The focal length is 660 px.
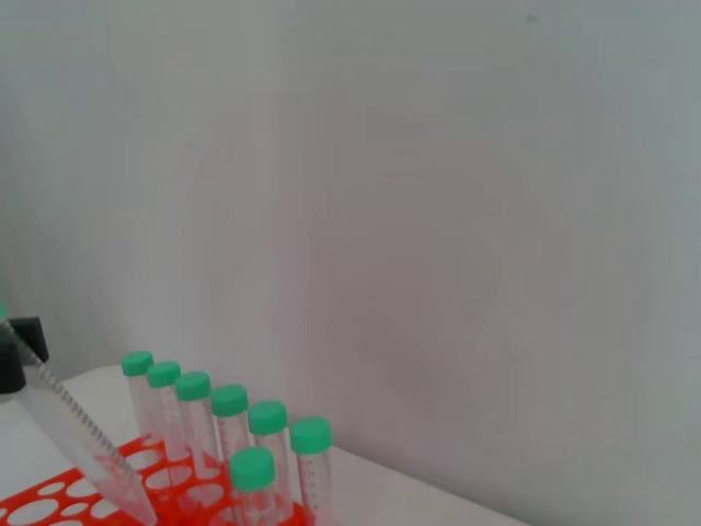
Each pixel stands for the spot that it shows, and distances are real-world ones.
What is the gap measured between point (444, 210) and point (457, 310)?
7.2cm

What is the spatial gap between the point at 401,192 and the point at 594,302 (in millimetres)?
148

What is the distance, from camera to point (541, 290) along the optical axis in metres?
0.42

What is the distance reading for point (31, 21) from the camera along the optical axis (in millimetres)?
697

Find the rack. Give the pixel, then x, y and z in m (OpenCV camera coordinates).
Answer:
(54,501), at (-0.204, 0.159, 0.450)

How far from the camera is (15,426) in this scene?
2.281ft

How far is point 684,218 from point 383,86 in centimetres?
20.4

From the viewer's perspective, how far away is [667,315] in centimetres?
37.4

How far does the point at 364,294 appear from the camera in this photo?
0.52 metres

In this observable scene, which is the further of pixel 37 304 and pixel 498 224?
pixel 37 304

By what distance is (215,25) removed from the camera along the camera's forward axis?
530 millimetres

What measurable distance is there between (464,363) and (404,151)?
155 millimetres

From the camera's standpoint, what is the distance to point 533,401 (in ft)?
1.46

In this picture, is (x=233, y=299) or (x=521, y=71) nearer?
(x=521, y=71)

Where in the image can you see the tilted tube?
(78, 438)

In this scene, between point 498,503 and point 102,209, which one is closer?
point 498,503

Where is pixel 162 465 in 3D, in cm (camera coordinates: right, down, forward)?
(-14.1, 14.5, 48.2)

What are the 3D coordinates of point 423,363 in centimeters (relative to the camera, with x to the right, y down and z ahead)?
(4.9, 7.4, 49.8)

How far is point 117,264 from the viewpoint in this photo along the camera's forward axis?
73.0 cm
